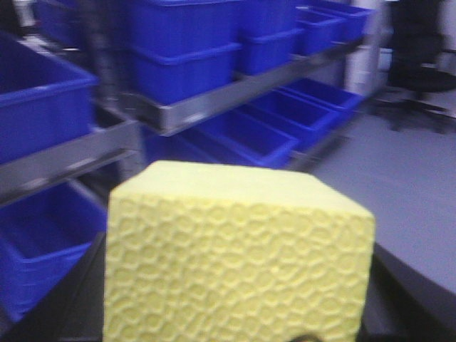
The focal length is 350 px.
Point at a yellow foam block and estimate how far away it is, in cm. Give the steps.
Location: (224, 253)
Opposite edges: (107, 251), (370, 256)
Apparent size = sqrt((370 - 107)^2 + (256 - 251)^2) = 263 px
Actual size ≈ 6.0 cm
Depth = focal length * actual size / apparent size = 350 * 6.0 / 263 = 8.0 cm
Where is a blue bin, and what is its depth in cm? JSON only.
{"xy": [46, 110], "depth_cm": 81.2}
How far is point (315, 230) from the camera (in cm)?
8.0
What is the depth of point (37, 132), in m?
0.818
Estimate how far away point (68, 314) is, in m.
0.077
